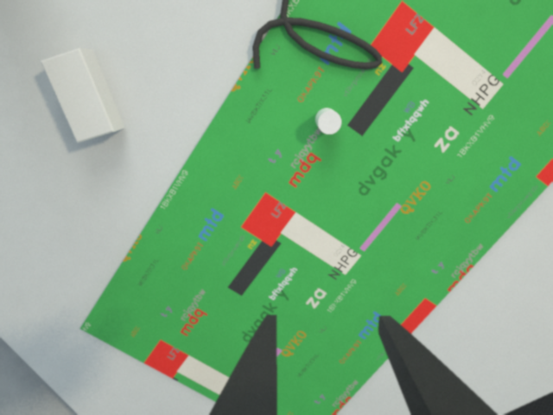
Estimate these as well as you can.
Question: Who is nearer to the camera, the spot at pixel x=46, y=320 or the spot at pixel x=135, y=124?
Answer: spot at pixel x=135, y=124

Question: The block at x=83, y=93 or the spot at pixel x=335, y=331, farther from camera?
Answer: spot at pixel x=335, y=331

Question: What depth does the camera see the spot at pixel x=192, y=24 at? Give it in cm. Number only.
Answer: 33.5

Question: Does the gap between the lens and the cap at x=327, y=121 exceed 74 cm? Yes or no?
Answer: no

